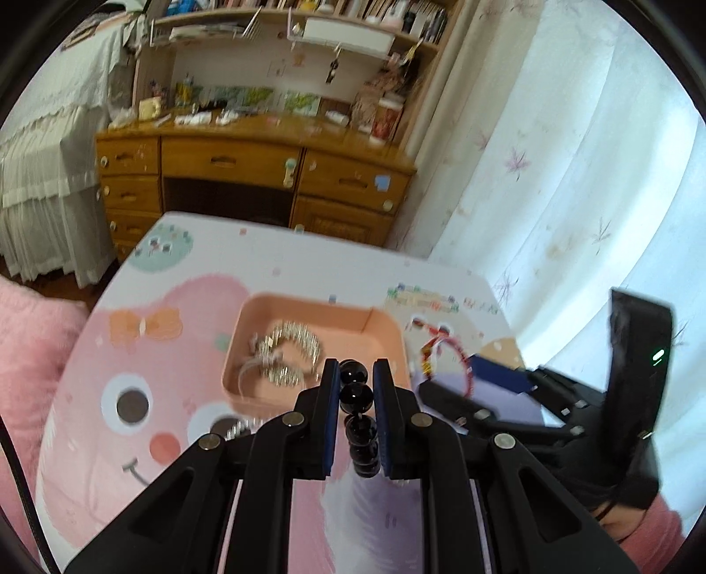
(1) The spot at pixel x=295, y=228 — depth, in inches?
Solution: 35.1
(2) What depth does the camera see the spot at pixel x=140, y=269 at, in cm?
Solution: 30.7
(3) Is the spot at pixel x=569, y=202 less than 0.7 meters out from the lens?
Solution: Yes
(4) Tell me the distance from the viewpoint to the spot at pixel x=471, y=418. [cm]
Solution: 12.7
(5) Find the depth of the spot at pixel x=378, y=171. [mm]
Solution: 755
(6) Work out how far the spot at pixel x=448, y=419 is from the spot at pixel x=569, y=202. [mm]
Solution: 407
